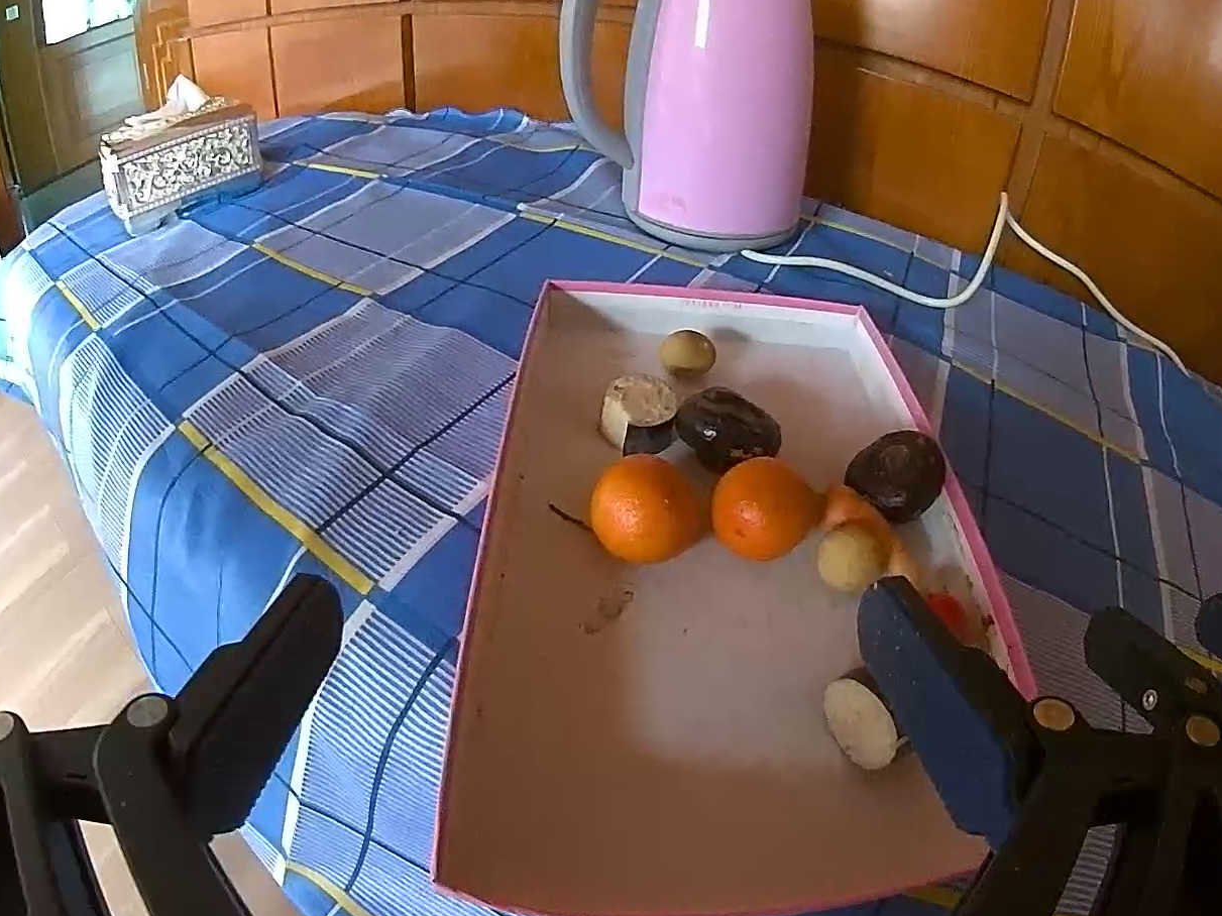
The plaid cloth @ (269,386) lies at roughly 30.5 centimeters from the camera.
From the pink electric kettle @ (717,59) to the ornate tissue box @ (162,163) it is 51.5 centimeters.
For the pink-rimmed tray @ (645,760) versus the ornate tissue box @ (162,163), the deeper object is the ornate tissue box.
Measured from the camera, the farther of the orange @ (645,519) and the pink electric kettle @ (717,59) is the pink electric kettle.
